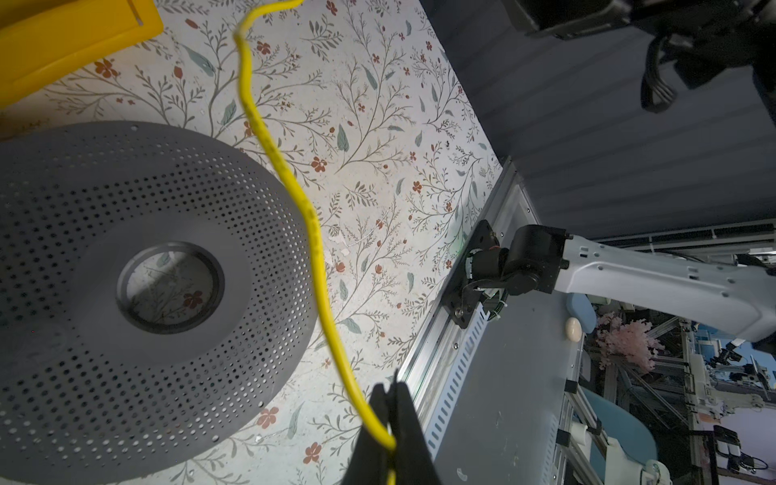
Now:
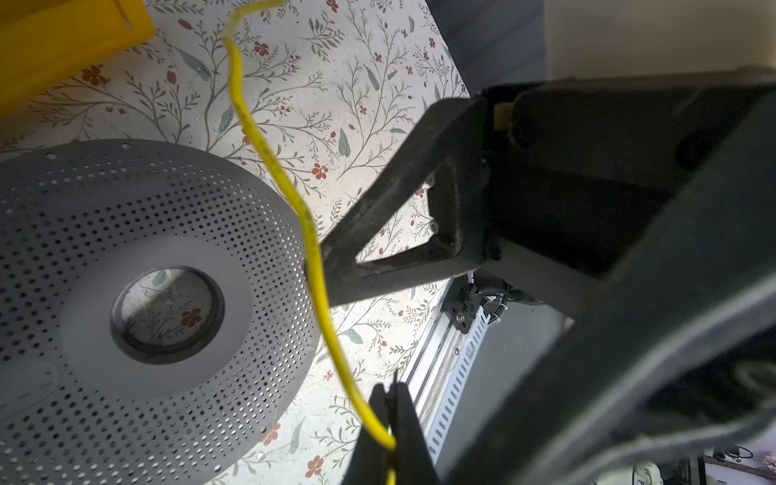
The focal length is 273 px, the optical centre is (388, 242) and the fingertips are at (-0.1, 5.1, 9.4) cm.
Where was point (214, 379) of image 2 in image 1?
[213, 352]
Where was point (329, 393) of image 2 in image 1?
[327, 380]
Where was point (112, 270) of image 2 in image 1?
[120, 241]
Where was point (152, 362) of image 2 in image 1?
[155, 331]
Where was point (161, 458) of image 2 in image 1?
[161, 424]
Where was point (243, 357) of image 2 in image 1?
[241, 332]
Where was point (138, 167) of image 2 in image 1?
[145, 148]
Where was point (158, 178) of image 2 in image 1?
[164, 159]
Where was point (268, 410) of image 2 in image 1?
[266, 385]
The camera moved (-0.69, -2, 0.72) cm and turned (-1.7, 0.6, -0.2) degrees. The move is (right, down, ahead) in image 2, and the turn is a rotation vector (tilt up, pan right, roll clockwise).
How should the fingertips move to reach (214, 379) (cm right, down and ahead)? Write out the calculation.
Match in image 1: (213, 352)
Lens distortion: small
Without the rotation = (213, 352) rotated by (1.7, -0.6, 0.2) degrees = (211, 343)
Shift in y = 343 - 379 = -36 px
Pixels from centre = 343 - 242 = 101 px
Depth = (focal length * move down - pixels from centre * move ahead) / shift = (273 * (-2) - 101 * 0.72) / (-36) = (-546 - 72.72) / (-36) = -618.72 / (-36) = 17.2 cm
Right of the camera: about -11.0 cm
Down from the camera: about 8.1 cm
Offset = (right, down, depth) - fingertips = (-11.0, 8.1, 17.2) - (-0.1, 5.1, 9.4) = (-10.9, 3.0, 7.8) cm
Between the fingers? no
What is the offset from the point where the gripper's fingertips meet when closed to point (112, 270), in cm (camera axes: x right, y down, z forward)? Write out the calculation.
Match in image 1: (120, 241)
Lens distortion: small
Without the rotation = (120, 241) rotated by (1.7, -0.6, 0.2) degrees = (114, 232)
Shift in y = 232 - 270 = -38 px
Pixels from centre = 232 - 242 = -10 px
Depth = (focal length * move down - pixels from centre * move ahead) / shift = (273 * (-2) - (-10) * 0.72) / (-38) = (-546 - (-7.2)) / (-38) = -538.8 / (-38) = 14.2 cm
Right of the camera: about -14.4 cm
Down from the camera: about 1.3 cm
Offset = (right, down, depth) - fingertips = (-14.4, 1.3, 14.2) - (-0.1, 5.1, 9.4) = (-14.3, -3.8, 4.8) cm
Between the fingers? no
